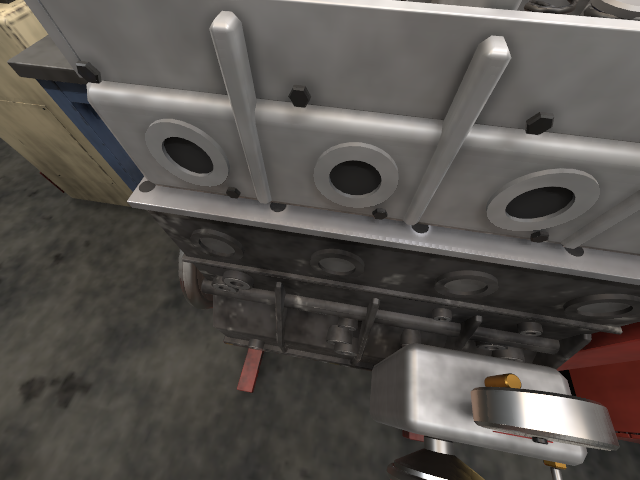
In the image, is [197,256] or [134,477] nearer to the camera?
[197,256]

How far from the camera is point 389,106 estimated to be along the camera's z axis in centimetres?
12.4

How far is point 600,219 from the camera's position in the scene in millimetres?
148

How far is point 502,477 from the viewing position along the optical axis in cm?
89.8

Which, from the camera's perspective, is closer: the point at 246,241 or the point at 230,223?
the point at 230,223

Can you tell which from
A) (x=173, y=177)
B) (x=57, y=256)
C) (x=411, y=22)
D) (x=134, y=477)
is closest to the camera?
(x=411, y=22)

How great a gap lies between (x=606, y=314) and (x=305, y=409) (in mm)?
1000

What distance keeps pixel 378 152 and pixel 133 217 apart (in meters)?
1.654

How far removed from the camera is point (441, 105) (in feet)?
0.392

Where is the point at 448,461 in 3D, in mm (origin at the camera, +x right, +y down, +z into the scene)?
(131, 225, 272)

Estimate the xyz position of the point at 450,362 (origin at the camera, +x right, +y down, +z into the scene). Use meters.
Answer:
(0.113, 0.106, 0.233)

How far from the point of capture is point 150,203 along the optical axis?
192mm

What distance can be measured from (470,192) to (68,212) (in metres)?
1.935

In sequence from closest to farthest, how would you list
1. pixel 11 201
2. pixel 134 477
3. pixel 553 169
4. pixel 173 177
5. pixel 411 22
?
pixel 411 22, pixel 553 169, pixel 173 177, pixel 134 477, pixel 11 201

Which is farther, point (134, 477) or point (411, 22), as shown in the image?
point (134, 477)

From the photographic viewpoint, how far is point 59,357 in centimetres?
106.9

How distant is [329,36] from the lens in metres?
0.105

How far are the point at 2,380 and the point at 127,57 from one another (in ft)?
5.144

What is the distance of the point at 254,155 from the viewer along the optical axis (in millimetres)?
148

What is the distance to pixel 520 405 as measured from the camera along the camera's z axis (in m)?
0.156

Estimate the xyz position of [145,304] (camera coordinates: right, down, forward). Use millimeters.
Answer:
(-773, 286, 1186)

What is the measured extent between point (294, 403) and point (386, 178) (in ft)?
3.532

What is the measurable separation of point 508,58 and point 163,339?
4.367 ft
